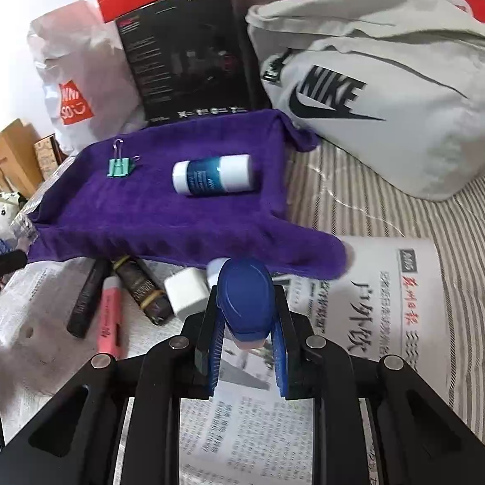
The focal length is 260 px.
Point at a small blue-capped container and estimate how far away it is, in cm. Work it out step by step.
Pixel: (245, 287)
Endpoints: (218, 306), (274, 301)
Span in the image = sqrt((274 - 218)**2 + (306 - 301)**2) = 56 px
Actual span ~ 2.3 cm
Depth = focal length * actual span / span in the image = 260 * 2.3 / 56 = 10.7 cm
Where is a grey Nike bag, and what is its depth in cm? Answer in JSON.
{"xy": [434, 98], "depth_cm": 13.9}
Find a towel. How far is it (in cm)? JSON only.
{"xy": [92, 214], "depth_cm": 27.3}
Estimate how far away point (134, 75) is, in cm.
36.0
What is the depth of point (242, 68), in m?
0.33
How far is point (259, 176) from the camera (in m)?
0.26
